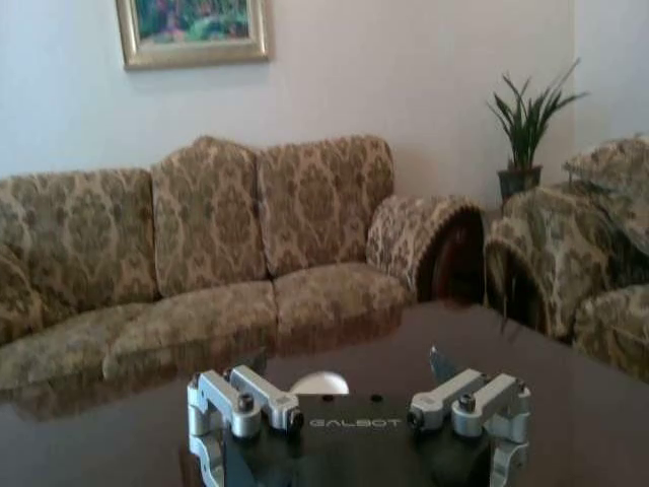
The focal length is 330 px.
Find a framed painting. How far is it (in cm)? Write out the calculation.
Position in the image: (165, 32)
Edge pixels: (120, 35), (266, 28)
Size in the image = √((266 - 120)² + (35 - 28)²) = 146 px
Physical size ≈ 78.9 cm
Distance = focal length × physical size / size in the image = 330 × 78.9 / 146 = 178.3 cm
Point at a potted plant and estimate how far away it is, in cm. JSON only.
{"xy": [523, 122], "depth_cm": 216.1}
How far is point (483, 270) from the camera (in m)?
1.336
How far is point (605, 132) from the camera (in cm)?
222.8
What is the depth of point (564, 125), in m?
2.423
